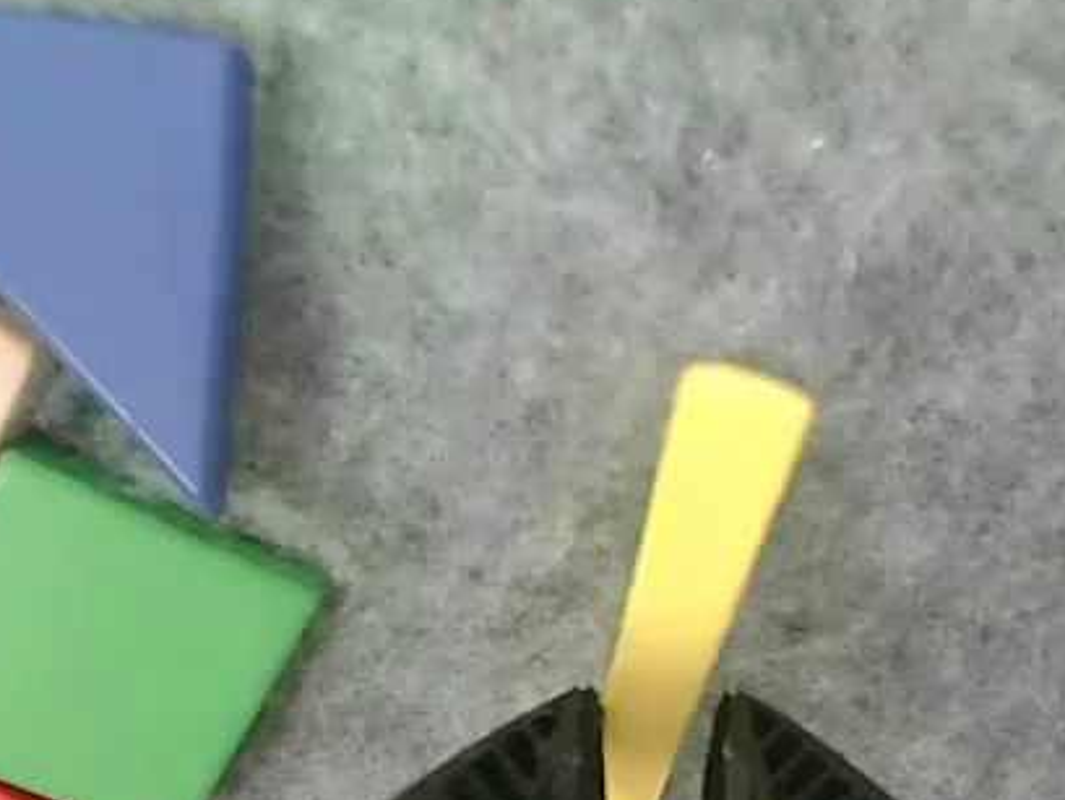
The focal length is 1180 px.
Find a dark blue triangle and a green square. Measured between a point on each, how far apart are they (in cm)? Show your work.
Dark blue triangle: at (66, 147), depth ≈ 12.6 cm
Green square: at (100, 642), depth ≈ 13.9 cm
Gap in the image plane ≈ 5.4 cm
Depth gap = 13.9 - 12.6 = 1.3 cm
Straight-line distance = √(gap in the image plane² + depth gap²) = √(5.4² + 1.3²) = 5.6 cm
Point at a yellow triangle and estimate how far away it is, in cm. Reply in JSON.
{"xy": [696, 598], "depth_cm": 14.6}
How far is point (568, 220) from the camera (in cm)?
14.8
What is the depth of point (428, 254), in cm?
14.6
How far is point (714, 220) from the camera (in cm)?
15.1
